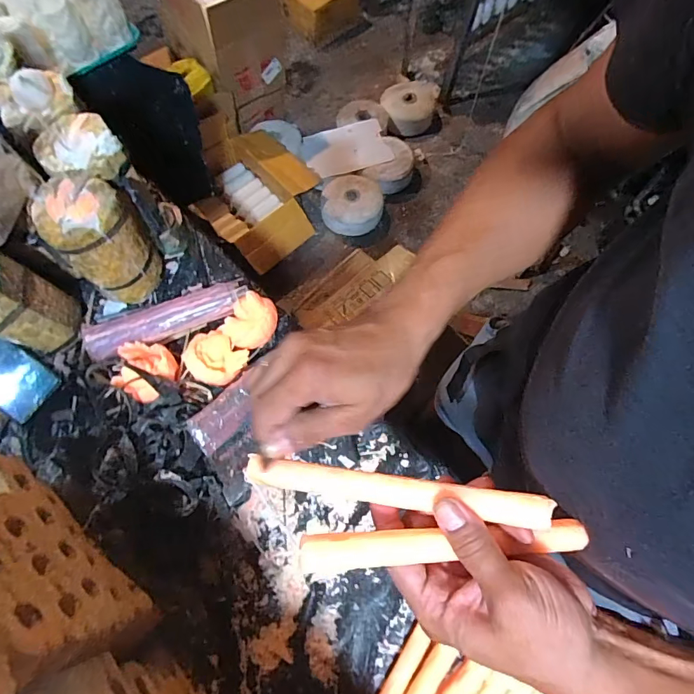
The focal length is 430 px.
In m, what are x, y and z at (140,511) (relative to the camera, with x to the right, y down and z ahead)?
(-0.228, 0.181, 0.470)

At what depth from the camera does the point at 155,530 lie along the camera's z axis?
0.478 meters

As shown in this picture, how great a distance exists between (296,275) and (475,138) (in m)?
0.915

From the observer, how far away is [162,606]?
1.524ft

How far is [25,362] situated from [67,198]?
0.747 feet

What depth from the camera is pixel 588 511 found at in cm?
28.0

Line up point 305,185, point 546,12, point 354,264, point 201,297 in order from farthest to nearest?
1. point 546,12
2. point 305,185
3. point 354,264
4. point 201,297

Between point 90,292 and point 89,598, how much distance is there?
0.411 m

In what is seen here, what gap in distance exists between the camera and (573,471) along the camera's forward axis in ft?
0.929

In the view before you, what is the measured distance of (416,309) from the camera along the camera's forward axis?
1.027 ft

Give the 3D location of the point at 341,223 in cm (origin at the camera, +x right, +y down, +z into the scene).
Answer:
(-1.8, -41.6, 143.3)

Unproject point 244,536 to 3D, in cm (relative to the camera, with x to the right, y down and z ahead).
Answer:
(-12.0, 22.3, 50.3)

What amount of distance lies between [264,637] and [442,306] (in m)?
0.412

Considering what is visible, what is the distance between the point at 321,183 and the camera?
145.5cm

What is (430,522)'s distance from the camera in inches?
11.05

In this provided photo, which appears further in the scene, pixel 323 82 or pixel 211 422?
pixel 323 82

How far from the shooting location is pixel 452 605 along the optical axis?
24.7cm

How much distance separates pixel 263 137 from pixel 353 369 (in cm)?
142.1

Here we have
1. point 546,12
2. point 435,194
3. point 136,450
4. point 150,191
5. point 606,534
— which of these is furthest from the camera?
point 546,12

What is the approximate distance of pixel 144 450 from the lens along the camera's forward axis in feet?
1.547

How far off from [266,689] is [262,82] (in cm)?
156.8

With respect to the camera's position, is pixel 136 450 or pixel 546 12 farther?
pixel 546 12

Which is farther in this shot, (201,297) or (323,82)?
(323,82)
